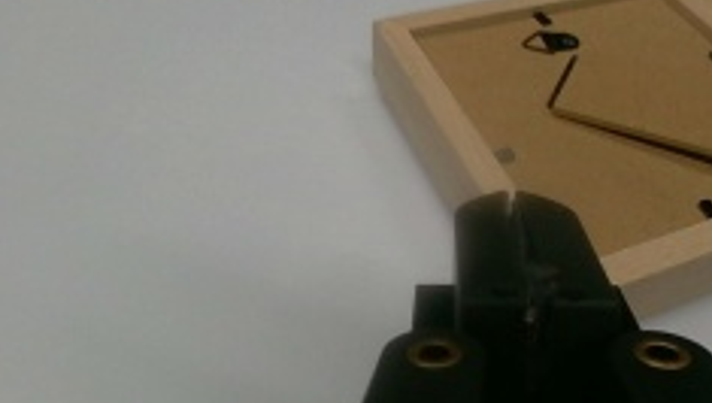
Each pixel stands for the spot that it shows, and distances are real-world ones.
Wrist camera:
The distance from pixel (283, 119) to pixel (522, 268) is 0.161 meters.
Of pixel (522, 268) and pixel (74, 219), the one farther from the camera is pixel (74, 219).
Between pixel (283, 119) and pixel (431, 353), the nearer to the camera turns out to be pixel (431, 353).
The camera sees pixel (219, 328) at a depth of 0.178 meters.
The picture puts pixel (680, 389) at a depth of 0.062 meters.
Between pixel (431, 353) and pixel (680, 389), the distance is 0.027 meters.
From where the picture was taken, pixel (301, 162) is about 0.219 meters away.
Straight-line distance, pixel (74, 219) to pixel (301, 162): 0.068 meters.
